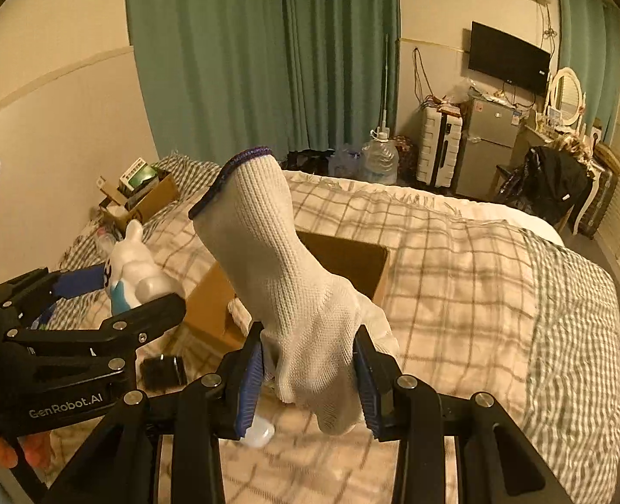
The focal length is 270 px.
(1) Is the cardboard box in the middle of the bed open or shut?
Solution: The cardboard box is open.
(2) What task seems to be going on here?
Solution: Sorting items on a bed using grippers
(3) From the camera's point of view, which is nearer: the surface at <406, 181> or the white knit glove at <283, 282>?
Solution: The white knit glove at <283, 282>
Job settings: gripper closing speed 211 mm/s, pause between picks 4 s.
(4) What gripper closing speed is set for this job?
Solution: The gripper closing speed is set to 211 mm/s.
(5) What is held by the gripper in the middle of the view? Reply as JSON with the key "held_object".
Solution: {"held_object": "white knit glove"}
